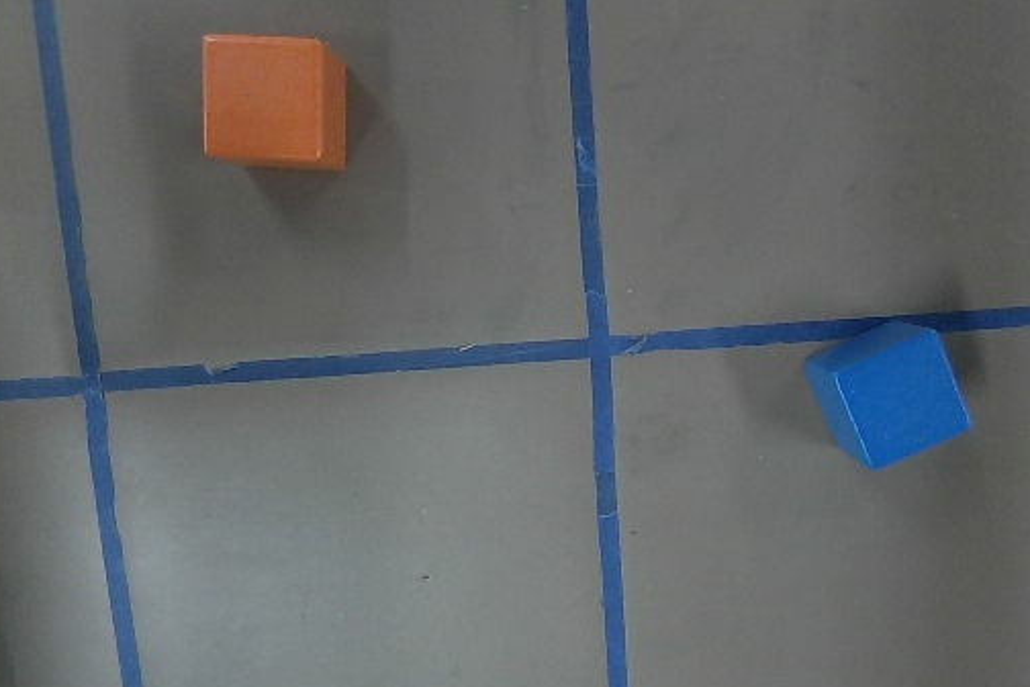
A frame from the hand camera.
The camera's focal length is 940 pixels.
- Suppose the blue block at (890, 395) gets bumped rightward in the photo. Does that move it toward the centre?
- No.
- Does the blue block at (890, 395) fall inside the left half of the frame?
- No.
